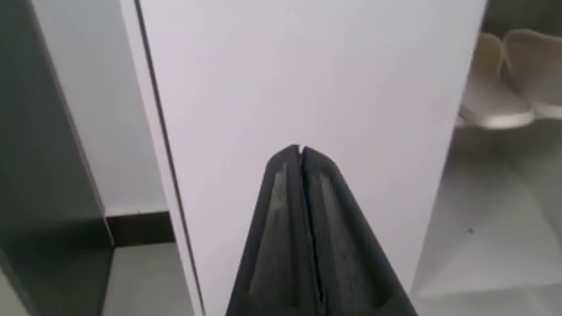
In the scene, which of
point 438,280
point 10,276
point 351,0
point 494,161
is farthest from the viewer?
point 494,161

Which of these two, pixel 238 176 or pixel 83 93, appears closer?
pixel 238 176

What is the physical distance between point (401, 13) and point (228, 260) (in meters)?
0.286

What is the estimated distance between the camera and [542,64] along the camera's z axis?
0.545m

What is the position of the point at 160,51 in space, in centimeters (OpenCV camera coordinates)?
(-8.6, -7.5, 33.6)

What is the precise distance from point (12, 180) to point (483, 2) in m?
0.461

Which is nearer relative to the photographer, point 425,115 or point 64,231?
point 425,115

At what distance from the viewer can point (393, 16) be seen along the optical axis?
341mm

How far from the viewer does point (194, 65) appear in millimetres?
346

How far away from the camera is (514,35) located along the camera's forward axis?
0.551 m

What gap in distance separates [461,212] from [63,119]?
56.2cm

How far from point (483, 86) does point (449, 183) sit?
0.727 ft

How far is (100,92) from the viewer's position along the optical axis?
642mm

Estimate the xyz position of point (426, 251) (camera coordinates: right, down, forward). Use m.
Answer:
(0.188, 0.122, 0.614)

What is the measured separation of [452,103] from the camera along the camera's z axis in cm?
39.0

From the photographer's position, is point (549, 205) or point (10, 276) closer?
point (10, 276)

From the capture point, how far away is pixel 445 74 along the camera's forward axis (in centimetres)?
37.4

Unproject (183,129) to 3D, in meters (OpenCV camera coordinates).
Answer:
(-0.079, -0.022, 0.378)

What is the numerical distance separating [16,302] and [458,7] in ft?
1.636

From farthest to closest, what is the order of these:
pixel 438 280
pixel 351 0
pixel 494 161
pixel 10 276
pixel 494 161, pixel 438 280, pixel 10 276, pixel 351 0

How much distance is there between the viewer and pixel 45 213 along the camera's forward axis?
54.9 centimetres

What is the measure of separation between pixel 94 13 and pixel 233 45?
0.323 meters

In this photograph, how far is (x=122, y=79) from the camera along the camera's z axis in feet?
2.083
